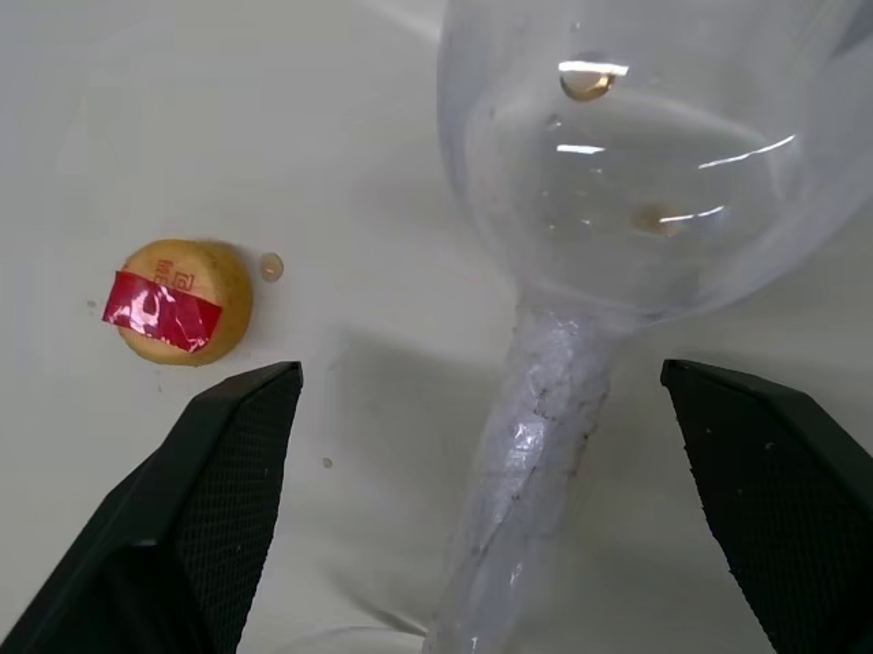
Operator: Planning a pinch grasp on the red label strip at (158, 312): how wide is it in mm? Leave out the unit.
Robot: 13
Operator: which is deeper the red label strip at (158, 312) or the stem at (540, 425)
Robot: red label strip
